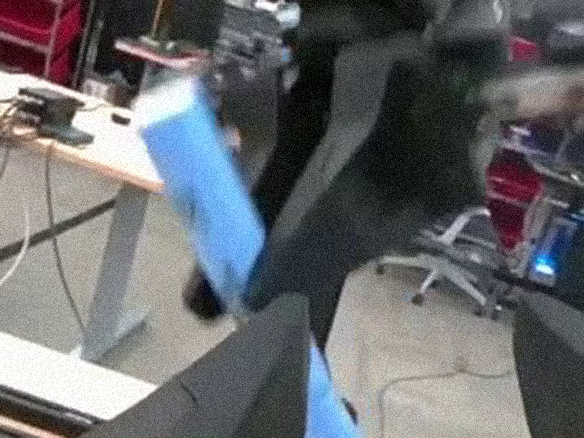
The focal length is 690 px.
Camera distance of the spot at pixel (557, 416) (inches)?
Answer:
3.4
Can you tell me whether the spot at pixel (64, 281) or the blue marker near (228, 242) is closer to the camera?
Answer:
blue marker near (228, 242)
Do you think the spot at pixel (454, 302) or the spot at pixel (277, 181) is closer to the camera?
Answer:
spot at pixel (277, 181)
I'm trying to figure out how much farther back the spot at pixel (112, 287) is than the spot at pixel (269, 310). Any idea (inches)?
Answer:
88.5
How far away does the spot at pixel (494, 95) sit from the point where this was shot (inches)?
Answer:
7.6
